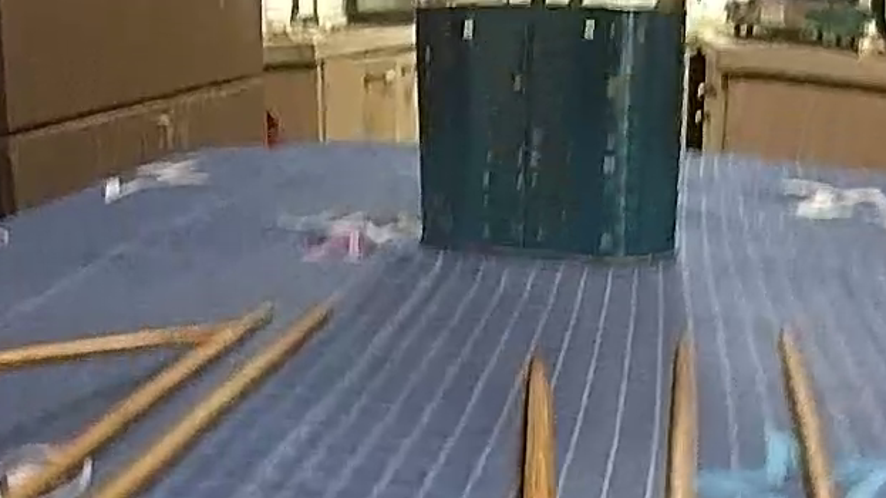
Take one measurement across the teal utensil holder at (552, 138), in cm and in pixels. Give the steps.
Physical size ~ 14.2 cm
Opposite edges: (418, 128), (680, 133)
Apparent size = sqrt((680 - 418)**2 + (133 - 128)**2) = 262 px
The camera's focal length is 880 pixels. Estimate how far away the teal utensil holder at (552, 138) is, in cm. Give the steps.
Depth = focal length * physical size / apparent size = 880 * 14.2 / 262 = 47.7 cm
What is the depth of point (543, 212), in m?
0.465
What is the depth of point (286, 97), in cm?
172.6
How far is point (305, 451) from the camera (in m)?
0.273
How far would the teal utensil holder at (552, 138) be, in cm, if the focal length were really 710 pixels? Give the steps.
Depth = focal length * physical size / apparent size = 710 * 14.2 / 262 = 38.5 cm
